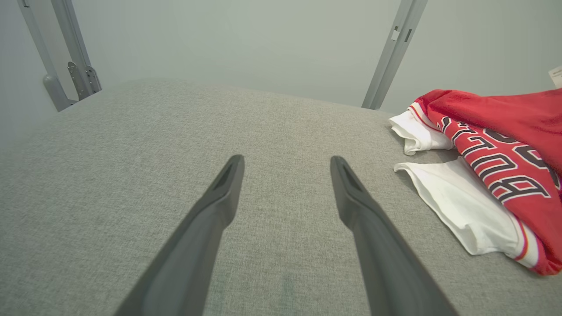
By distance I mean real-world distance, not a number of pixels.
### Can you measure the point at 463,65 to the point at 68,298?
37.4 in

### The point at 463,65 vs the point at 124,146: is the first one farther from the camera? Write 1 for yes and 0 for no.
1

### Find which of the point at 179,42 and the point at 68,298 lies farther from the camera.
the point at 179,42

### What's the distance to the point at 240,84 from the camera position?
28.6 in

